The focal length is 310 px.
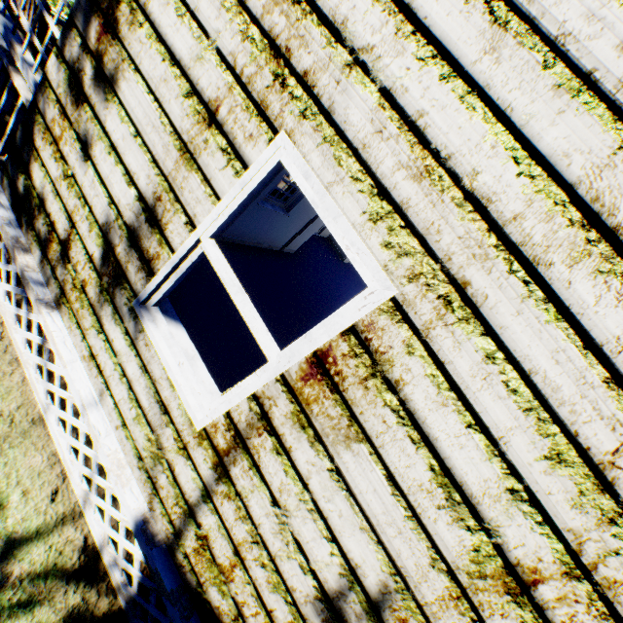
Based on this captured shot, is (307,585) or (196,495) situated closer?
(307,585)

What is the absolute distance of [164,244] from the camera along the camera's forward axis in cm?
209

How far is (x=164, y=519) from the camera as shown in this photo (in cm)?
232

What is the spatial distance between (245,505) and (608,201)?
7.69ft

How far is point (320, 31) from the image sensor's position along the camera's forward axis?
4.95 ft

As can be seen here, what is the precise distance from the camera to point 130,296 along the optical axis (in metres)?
2.29

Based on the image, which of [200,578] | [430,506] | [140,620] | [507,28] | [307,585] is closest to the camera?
[507,28]

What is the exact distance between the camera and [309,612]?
181 cm

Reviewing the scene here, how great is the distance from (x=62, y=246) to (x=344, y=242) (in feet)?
8.27

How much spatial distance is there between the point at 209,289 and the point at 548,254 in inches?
167

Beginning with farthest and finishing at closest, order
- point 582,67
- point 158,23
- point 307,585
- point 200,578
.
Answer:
1. point 200,578
2. point 158,23
3. point 307,585
4. point 582,67

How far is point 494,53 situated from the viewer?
3.98ft

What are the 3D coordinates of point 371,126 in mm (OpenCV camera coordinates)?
(277, -857, 1439)

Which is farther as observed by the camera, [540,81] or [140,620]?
[140,620]

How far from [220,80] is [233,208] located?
73 centimetres

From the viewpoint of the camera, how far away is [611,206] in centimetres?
110

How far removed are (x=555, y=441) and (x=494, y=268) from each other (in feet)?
2.37

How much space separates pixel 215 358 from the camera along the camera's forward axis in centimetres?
394

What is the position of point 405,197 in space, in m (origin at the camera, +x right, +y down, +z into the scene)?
(0.42, -0.51, 1.40)

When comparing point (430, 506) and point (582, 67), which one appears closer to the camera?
point (582, 67)

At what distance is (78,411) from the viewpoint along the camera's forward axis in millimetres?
3389

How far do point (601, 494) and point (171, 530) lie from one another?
2.57 metres

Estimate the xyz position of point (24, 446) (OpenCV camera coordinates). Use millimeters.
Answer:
(-2673, 1257, 2904)
